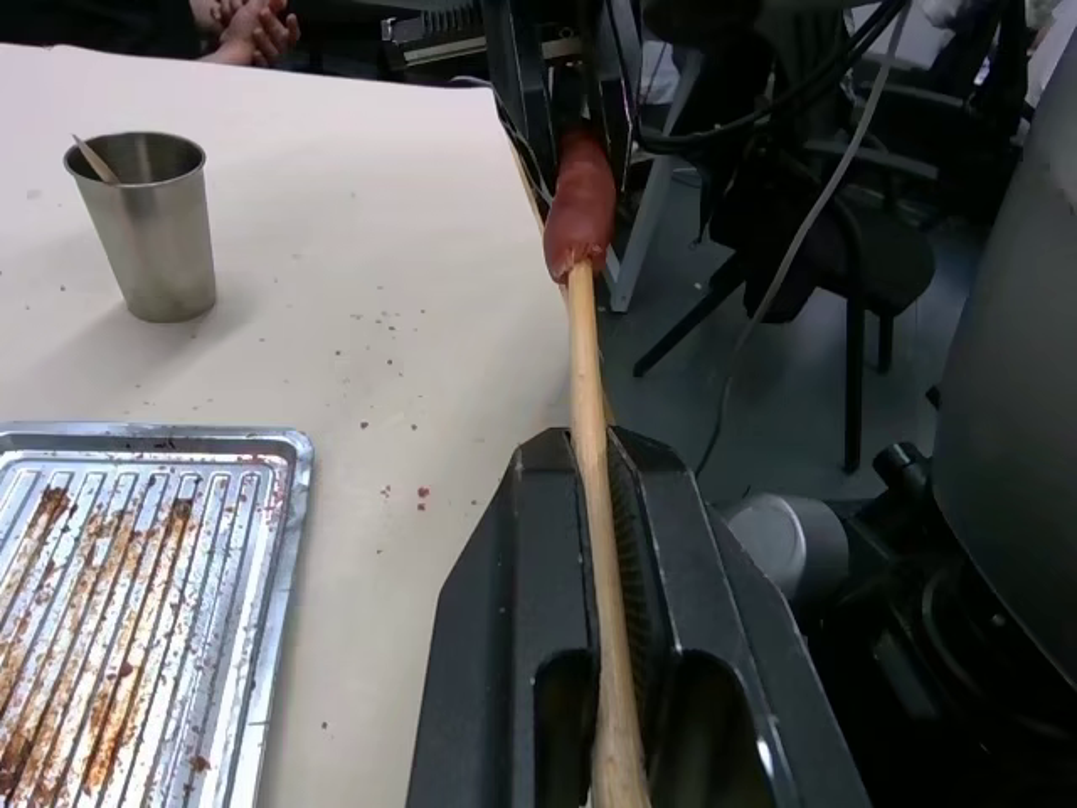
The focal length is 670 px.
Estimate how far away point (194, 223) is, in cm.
34.3
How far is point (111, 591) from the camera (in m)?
0.248
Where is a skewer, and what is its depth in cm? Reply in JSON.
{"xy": [594, 504], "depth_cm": 8.0}
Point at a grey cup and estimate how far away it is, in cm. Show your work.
Location: (148, 228)
Endpoints: (103, 245), (206, 199)
Size in the image = √((206 − 103)² + (245 − 199)²) = 113 px
Physical size ≈ 5.5 cm
Depth = focal length × physical size ÷ size in the image = 670 × 5.5 ÷ 113 = 32.6 cm
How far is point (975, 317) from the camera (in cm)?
30.6
